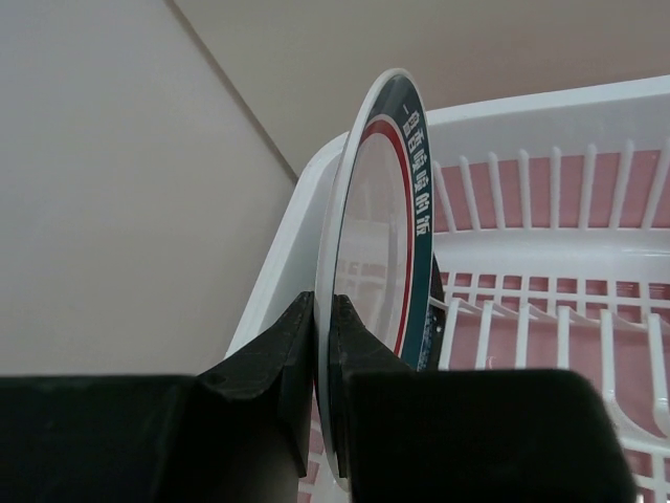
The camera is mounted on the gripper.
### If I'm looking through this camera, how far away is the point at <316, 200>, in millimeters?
292 millimeters

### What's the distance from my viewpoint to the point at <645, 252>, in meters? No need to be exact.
0.30 meters

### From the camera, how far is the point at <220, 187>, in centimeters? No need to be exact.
43 centimeters

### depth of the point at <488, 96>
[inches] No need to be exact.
14 inches

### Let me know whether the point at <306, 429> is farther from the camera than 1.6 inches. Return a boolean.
true

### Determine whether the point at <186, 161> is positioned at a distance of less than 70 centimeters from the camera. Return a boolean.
true

